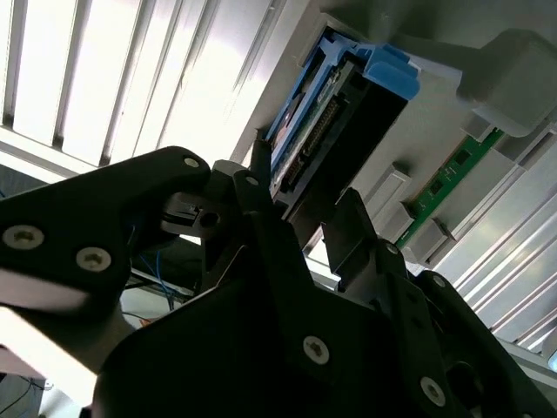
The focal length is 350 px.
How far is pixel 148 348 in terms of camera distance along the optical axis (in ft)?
0.197

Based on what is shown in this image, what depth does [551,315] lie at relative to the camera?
14.48 inches

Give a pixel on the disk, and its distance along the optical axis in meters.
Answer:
(326, 131), 0.118 meters

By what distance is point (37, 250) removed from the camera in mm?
61

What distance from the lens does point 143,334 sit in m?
0.062

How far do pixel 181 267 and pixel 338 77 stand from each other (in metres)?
1.313

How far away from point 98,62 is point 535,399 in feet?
0.986

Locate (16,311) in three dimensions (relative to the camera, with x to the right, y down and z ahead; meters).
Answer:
(-0.047, 0.019, 0.062)

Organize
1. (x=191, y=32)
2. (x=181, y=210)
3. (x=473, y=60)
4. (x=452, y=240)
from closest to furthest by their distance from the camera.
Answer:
(x=181, y=210) → (x=473, y=60) → (x=191, y=32) → (x=452, y=240)

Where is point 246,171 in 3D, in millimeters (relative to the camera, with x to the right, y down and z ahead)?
(-11, -12, 121)

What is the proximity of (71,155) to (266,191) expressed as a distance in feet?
0.816

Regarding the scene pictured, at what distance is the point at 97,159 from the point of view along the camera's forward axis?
291mm

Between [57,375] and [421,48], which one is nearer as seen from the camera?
[57,375]

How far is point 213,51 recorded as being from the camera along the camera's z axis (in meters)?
0.246

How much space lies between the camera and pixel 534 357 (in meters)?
0.399

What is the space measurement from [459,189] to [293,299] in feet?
0.862

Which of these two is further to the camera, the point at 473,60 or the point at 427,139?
the point at 427,139

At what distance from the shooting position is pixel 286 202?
0.132 meters
